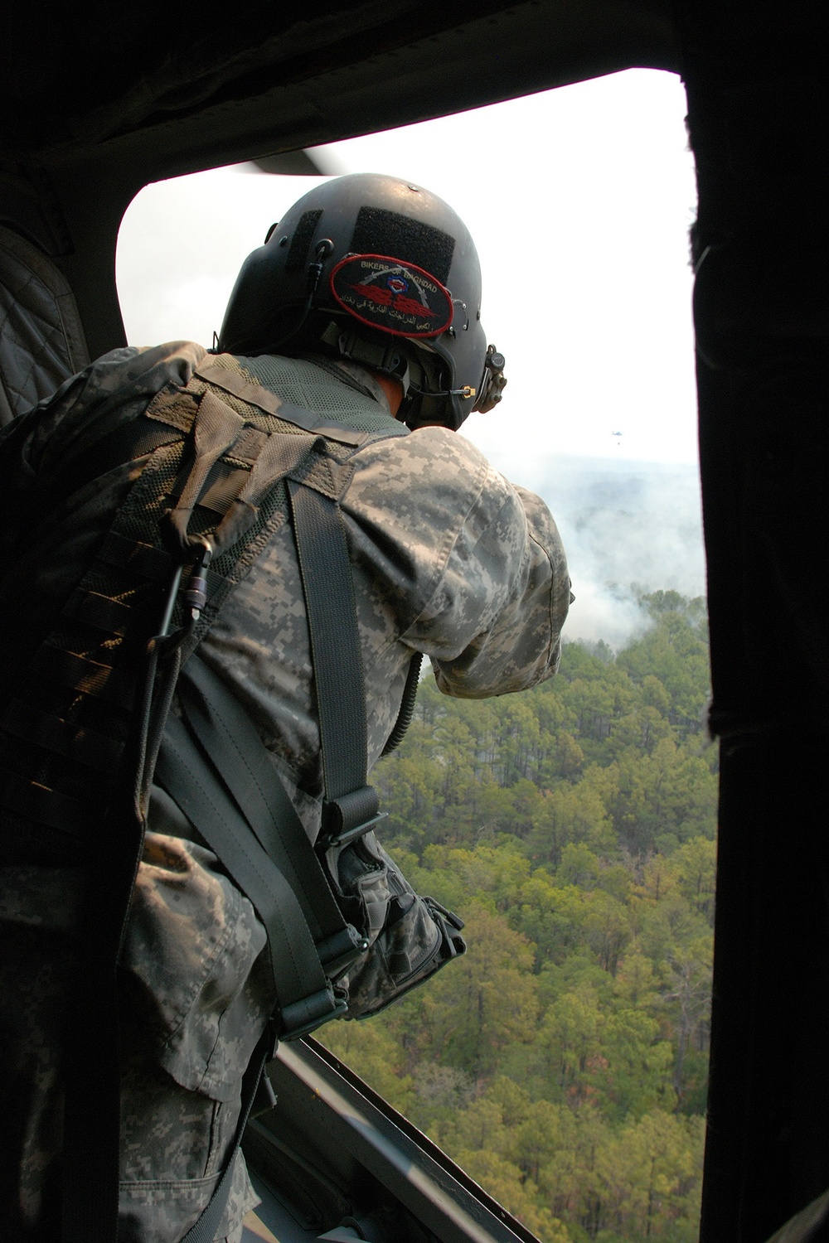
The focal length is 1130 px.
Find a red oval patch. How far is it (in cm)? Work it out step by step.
Location: (392, 295)
Endpoints: (332, 273), (451, 318)
Apparent size = √((451 − 332)² + (318 − 273)²) = 127 px
Actual size ≈ 13.6 cm
Distance from the camera = focal length × actual size ÷ apparent size = 1130 × 13.6 ÷ 127 = 121.0 cm
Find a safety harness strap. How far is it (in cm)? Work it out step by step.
Location: (333, 663)
Endpoints: (311, 489), (353, 834)
Apparent size = √((353 − 311)² + (834 − 489)²) = 348 px
Actual size ≈ 30.1 cm
Distance from the camera = focal length × actual size ÷ apparent size = 1130 × 30.1 ÷ 348 = 97.7 cm
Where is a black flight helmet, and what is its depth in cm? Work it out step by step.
Location: (375, 295)
Endpoints: (265, 240), (501, 362)
Apparent size = √((501 − 265)² + (362 − 240)²) = 266 px
Actual size ≈ 29.3 cm
Distance from the camera = focal length × actual size ÷ apparent size = 1130 × 29.3 ÷ 266 = 124.5 cm
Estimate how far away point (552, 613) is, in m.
1.183
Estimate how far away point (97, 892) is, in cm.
87.3
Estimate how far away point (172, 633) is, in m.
0.892
